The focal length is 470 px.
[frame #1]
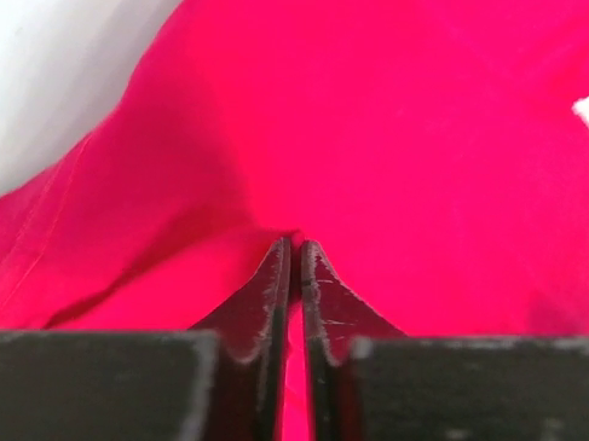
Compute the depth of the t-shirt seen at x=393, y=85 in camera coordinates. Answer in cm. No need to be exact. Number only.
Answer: 22
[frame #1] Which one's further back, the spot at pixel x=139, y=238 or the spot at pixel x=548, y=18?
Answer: spot at pixel x=548, y=18
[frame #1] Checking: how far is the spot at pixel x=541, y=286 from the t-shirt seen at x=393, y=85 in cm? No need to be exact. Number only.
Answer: 17
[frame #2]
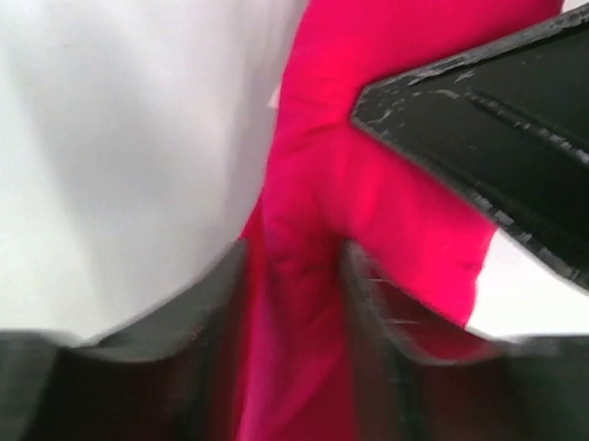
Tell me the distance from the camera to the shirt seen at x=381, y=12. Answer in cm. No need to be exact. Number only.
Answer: 14
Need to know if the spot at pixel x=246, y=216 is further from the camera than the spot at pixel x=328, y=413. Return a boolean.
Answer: True
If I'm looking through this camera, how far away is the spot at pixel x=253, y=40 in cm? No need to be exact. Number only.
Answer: 16
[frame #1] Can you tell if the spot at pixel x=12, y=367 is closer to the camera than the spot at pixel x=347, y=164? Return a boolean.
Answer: True
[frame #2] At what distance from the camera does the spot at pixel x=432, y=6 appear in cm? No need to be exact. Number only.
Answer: 14
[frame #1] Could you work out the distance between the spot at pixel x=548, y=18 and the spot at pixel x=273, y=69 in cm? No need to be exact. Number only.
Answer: 16
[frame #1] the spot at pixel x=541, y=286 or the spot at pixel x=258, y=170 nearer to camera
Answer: spot at pixel x=258, y=170
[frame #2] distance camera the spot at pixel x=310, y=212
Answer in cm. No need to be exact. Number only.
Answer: 15
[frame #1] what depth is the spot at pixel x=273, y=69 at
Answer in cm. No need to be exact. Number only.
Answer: 18
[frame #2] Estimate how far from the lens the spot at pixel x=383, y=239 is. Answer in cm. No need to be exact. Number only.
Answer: 15
